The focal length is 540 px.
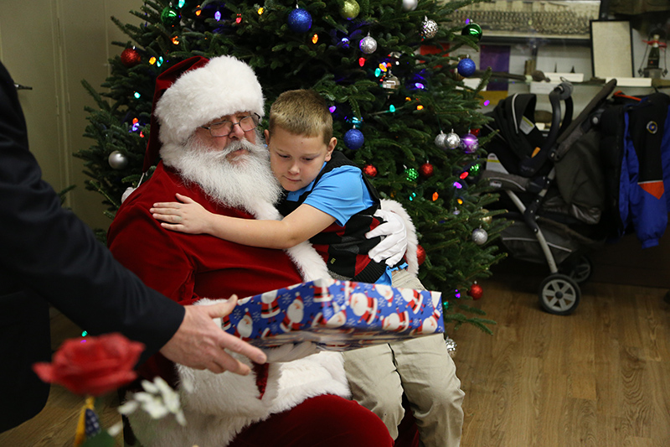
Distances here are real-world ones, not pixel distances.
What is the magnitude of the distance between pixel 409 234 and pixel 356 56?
32.4 inches

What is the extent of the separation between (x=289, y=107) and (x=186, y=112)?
0.30m

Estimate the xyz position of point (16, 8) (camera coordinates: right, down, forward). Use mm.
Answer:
(-1736, -1168, 2951)

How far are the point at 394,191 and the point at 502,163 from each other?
1.51 meters

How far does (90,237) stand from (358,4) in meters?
1.65

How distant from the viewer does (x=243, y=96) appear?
1.64m

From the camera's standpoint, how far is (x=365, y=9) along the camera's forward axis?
2.20 meters

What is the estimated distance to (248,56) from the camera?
7.51ft

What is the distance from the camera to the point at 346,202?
1687 millimetres

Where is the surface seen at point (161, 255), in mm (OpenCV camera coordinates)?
(-452, 83, 1408)

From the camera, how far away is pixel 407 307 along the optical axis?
41.9 inches

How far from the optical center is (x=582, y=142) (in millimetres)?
3459

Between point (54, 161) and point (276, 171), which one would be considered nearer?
point (276, 171)

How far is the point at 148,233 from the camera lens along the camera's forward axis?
143 centimetres

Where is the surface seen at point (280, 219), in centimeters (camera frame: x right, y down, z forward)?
(-17, -1, 169)

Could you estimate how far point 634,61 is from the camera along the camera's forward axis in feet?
14.1

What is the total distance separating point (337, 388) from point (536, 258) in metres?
2.61

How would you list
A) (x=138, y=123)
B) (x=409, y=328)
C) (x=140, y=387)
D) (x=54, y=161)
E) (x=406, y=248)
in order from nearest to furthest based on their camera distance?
(x=409, y=328) → (x=140, y=387) → (x=406, y=248) → (x=138, y=123) → (x=54, y=161)

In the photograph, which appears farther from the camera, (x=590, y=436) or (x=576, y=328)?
(x=576, y=328)

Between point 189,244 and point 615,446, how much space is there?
192 cm

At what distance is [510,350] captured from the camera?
3100mm

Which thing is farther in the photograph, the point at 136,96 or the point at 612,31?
the point at 612,31

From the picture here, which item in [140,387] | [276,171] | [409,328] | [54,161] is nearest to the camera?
[409,328]
